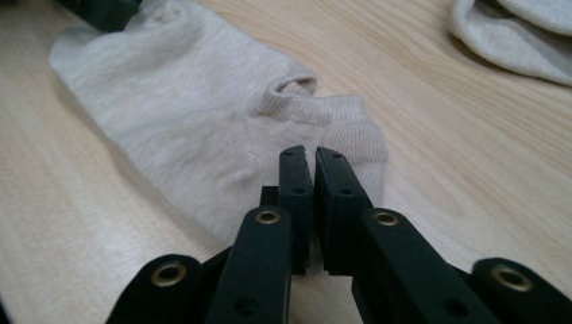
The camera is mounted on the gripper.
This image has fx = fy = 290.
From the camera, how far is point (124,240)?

10.3 cm.

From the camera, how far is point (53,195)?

11.0 cm.

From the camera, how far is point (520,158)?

12.5 cm.

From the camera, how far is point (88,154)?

11.9 cm.

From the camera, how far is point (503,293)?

5.1 cm.

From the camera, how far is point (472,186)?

11.8 cm.

